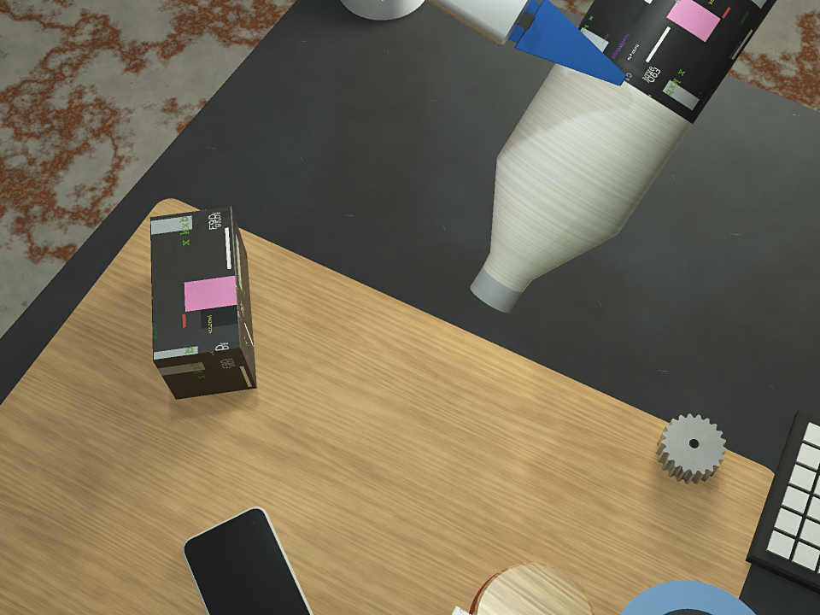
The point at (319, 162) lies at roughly 92.8 centimetres from the camera.
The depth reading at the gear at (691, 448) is 75.9 centimetres.
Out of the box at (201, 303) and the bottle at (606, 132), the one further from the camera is the box.
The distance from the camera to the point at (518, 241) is 59.6 centimetres.
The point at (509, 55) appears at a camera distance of 98.4 centimetres.
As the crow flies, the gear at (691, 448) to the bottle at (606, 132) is 30.8 centimetres.
